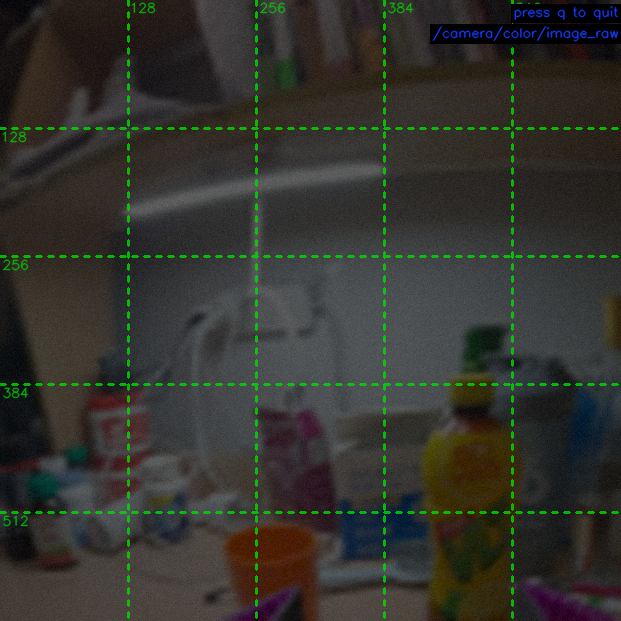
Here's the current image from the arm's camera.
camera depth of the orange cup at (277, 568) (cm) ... 31
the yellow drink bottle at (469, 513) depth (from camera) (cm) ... 27
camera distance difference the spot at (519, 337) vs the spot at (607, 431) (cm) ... 31
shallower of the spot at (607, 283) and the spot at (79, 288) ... spot at (607, 283)
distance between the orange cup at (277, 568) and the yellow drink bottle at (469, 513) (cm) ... 14
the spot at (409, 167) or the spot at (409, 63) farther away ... spot at (409, 167)
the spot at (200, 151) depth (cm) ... 48
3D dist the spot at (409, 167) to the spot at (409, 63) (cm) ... 19
